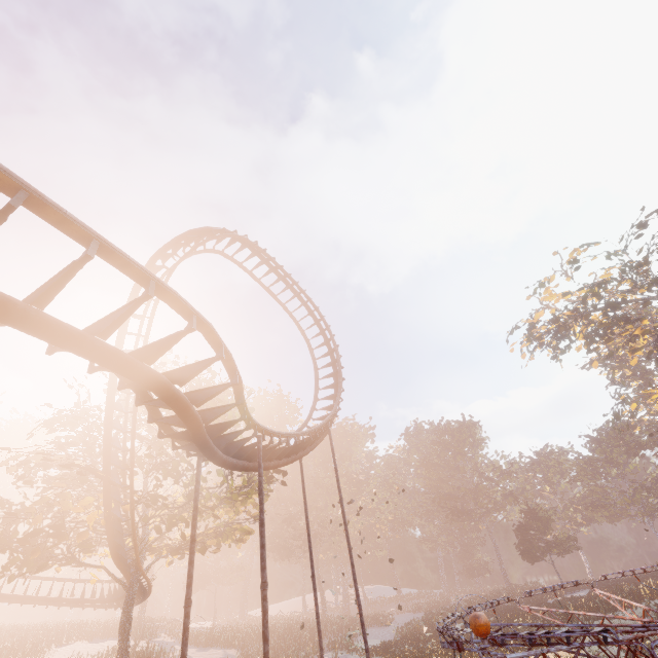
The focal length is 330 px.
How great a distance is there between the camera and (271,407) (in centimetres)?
7125

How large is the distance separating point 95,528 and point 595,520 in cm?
6900

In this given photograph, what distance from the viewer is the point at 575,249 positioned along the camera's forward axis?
28.1 m

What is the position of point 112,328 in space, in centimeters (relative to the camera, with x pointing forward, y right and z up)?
(519, -341, 1)

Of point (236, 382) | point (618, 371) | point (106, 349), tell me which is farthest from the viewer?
point (618, 371)

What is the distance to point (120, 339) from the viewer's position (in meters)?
15.6

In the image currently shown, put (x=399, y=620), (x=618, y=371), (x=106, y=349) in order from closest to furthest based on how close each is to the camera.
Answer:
(x=106, y=349) < (x=399, y=620) < (x=618, y=371)

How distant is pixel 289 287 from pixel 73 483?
56.7 feet

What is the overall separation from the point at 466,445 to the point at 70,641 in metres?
59.5

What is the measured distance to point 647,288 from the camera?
26469mm

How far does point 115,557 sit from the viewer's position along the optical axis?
17312 mm

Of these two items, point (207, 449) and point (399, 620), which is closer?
point (207, 449)

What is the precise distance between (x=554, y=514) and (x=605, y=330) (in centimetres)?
2756

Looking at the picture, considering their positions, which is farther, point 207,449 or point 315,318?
point 315,318

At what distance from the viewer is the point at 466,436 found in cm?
6003

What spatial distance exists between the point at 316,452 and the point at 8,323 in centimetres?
6833

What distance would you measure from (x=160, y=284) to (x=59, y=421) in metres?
19.5

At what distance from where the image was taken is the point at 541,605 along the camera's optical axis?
31.6 meters

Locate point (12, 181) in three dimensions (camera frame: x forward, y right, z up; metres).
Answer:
(3.96, -3.80, 1.77)

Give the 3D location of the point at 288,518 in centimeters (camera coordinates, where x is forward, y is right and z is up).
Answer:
(5331, -658, -3074)

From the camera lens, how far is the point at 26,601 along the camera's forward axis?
28.5 m

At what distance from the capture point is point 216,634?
1452 inches

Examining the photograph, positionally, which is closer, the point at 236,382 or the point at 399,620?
the point at 236,382
